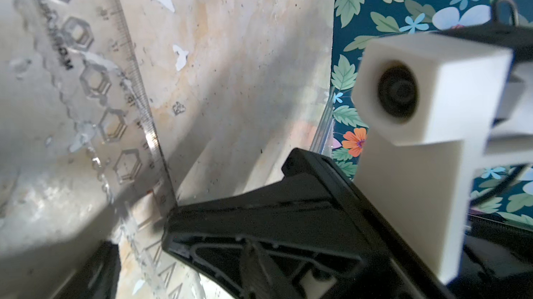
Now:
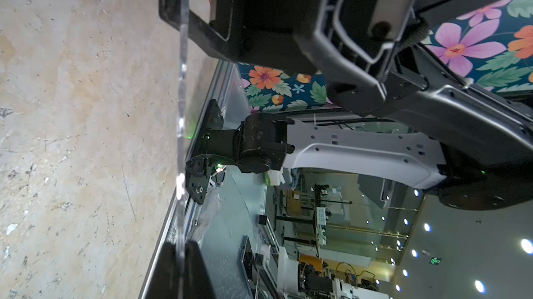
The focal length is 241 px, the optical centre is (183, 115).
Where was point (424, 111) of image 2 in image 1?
moved
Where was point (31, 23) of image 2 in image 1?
[227, 2]
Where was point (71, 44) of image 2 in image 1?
[247, 43]
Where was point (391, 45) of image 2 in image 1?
moved
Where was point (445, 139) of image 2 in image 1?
moved
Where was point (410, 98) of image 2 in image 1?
moved
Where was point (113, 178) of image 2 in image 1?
hidden
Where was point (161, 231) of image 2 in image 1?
out of view
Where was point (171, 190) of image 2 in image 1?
hidden
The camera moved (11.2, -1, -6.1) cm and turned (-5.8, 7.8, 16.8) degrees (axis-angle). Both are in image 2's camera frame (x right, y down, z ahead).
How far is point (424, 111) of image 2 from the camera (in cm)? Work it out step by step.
In image 1: it moved, so can't triangulate
Estimated depth ≈ 20.4 cm
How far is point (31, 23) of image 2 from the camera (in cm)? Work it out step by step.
In image 1: (227, 2)
Lens distortion: small, but non-square pixels can throw off triangulation
Estimated depth ≈ 20.1 cm
